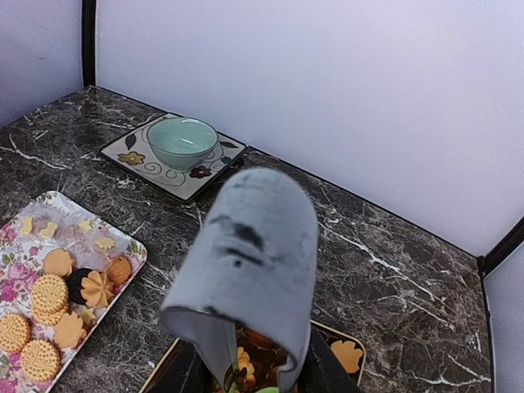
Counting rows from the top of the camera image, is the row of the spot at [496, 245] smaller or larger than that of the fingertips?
smaller
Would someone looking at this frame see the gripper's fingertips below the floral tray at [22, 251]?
yes
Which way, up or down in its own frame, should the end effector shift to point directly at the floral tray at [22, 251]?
down
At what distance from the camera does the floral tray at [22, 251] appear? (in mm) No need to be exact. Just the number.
284
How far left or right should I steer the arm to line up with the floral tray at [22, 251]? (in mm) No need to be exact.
left: 314
